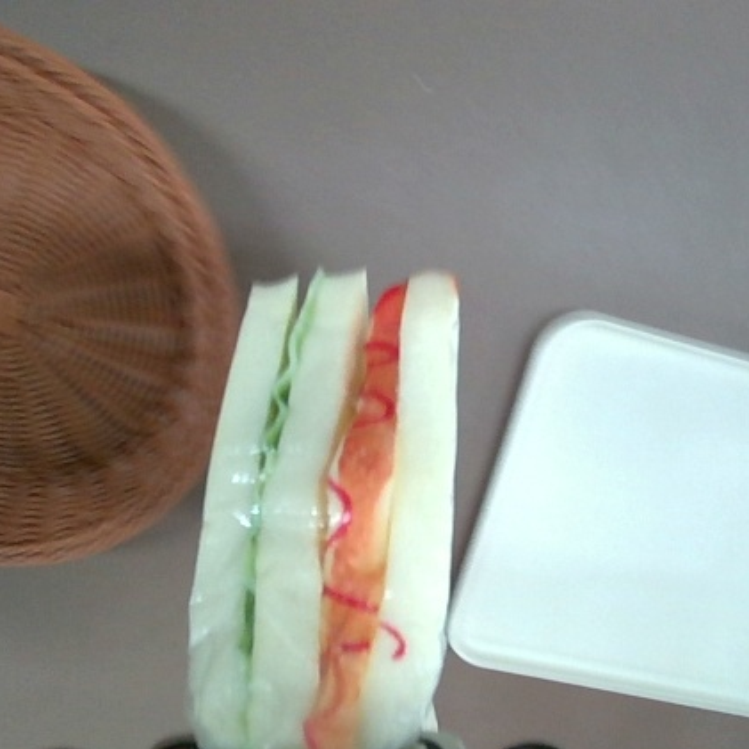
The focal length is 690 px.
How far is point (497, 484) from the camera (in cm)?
47.2
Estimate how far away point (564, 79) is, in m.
0.40
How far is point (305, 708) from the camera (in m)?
0.11
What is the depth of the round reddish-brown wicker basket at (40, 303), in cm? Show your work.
Real size ≈ 28.1 cm
Opposite edges: (39, 47), (39, 563)
Size in pixels = 563 − 47 = 516 px
Distance = focal length × real size ÷ size in pixels = 690 × 28.1 ÷ 516 = 37.6 cm
